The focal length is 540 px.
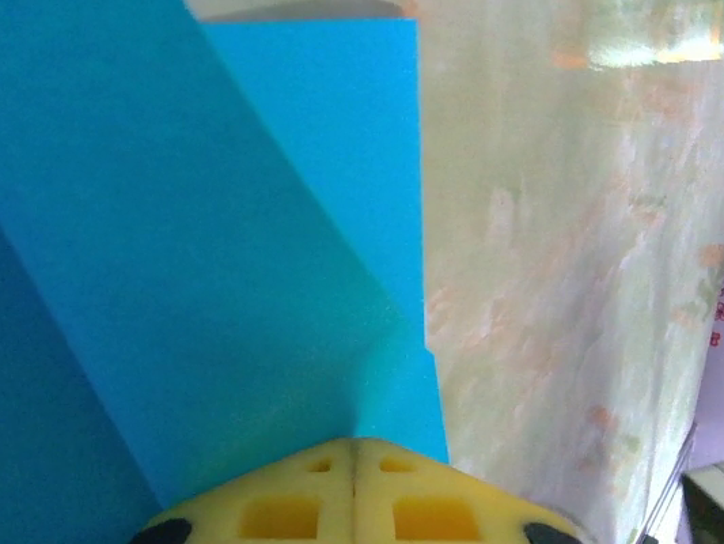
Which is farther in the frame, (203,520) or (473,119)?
(473,119)

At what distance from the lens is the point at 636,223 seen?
230 mm

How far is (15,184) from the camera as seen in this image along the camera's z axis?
4.7cm

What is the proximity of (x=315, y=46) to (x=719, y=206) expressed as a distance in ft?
1.477

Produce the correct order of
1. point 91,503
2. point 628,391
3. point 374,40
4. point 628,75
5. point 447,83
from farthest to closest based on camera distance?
point 628,391, point 628,75, point 447,83, point 374,40, point 91,503

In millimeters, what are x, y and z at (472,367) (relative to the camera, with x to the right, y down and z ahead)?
(27, 24, 133)

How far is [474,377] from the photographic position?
0.444 ft

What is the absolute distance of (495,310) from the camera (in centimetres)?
13.7

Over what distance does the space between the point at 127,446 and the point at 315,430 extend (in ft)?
0.103

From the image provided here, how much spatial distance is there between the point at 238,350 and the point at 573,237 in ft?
0.438

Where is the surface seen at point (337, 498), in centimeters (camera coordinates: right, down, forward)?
(-0.3, 3.0, 7.0)

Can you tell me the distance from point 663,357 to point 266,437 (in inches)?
13.76

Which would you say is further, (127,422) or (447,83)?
(447,83)

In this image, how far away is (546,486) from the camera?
7.99 inches

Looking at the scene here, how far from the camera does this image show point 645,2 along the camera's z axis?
0.601 ft

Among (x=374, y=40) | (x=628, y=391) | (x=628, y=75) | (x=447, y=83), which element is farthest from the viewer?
(x=628, y=391)

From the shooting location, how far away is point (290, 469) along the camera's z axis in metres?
0.078

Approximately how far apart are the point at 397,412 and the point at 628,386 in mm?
228

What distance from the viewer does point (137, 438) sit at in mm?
61

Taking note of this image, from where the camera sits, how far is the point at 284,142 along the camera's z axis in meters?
0.070

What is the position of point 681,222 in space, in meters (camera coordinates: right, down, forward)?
(0.183, -0.028, 0.308)

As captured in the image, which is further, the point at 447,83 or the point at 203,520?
the point at 447,83

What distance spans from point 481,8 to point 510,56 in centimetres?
1.6
